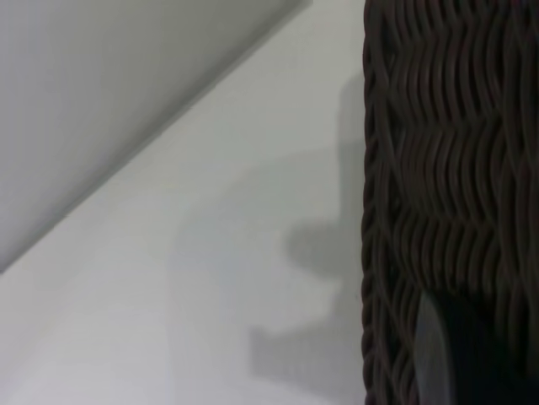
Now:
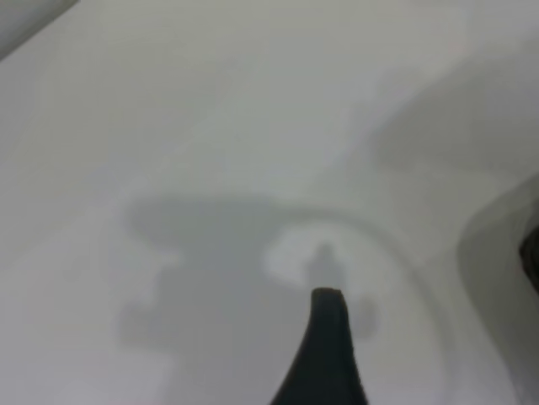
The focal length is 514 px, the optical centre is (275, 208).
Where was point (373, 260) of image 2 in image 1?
out of view
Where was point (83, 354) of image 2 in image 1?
out of view
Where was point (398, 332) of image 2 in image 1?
out of view
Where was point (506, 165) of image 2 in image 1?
out of view
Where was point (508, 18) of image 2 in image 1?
out of view
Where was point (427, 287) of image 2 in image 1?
out of view
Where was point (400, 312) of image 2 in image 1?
out of view
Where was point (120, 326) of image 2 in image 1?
out of view
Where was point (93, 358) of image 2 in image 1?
out of view
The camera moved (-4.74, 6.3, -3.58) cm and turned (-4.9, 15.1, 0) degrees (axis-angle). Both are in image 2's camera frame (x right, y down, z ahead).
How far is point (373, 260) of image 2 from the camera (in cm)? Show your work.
Match in image 1: out of view, so can't triangulate
Estimated depth ≈ 34.7 cm
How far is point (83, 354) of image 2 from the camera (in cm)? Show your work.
Match in image 1: out of view, so can't triangulate
Estimated depth ≈ 33.4 cm
